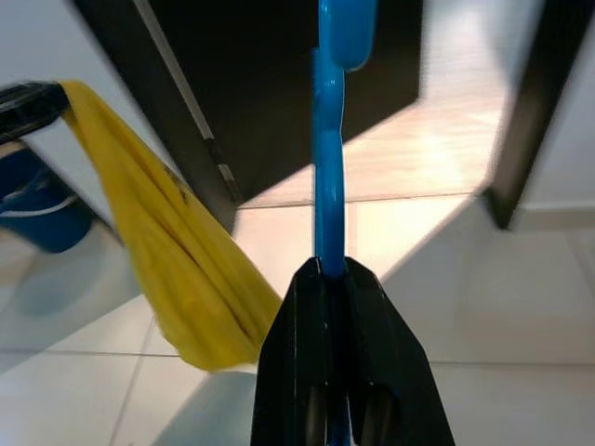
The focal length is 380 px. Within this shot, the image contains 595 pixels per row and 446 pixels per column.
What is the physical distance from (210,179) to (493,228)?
733mm

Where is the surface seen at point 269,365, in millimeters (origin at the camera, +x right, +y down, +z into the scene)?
(-5, 28, 69)

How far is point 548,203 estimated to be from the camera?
32.84 inches

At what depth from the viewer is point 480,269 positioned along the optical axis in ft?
2.85

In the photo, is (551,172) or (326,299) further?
(551,172)

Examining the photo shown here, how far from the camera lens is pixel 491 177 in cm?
94.0

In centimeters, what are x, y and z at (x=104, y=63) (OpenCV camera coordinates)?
(-36.7, -29.1, 70.4)

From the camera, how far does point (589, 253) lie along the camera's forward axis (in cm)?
82.8

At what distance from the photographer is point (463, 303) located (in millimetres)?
840

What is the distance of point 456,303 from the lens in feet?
2.77

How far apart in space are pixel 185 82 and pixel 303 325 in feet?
2.88

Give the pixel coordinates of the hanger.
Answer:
[328, 149]

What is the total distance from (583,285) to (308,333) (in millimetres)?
958

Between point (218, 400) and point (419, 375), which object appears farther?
point (218, 400)

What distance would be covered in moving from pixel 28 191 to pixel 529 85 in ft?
4.15

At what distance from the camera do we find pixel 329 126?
87 mm

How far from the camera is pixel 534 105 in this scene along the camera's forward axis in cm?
72.0

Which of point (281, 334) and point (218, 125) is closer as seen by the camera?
point (281, 334)
